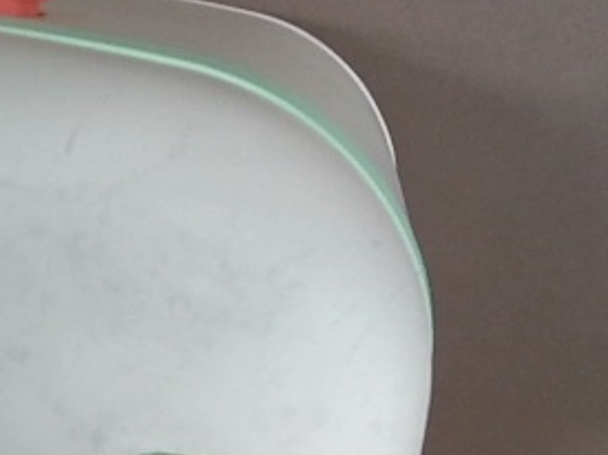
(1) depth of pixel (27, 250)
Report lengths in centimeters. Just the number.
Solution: 13.2
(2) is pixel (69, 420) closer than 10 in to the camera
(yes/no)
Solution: yes
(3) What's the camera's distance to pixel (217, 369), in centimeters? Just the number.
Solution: 13.7
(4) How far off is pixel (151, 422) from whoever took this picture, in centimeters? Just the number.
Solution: 14.0
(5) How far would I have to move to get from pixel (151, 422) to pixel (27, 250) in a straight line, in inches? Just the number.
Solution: 1.4
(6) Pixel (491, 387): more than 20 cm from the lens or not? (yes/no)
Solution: yes
